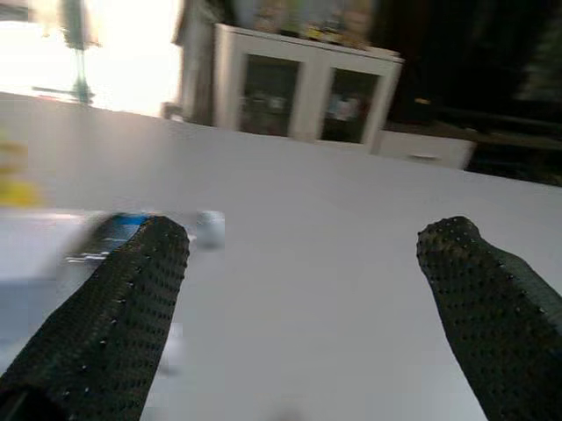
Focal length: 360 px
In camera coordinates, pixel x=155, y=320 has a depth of 8 cm.
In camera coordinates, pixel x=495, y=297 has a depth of 7 cm.
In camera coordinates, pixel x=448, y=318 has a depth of 9 cm.
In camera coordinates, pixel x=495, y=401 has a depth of 7 cm.
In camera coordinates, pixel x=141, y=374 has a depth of 7 cm.
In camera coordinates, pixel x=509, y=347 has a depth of 7 cm.
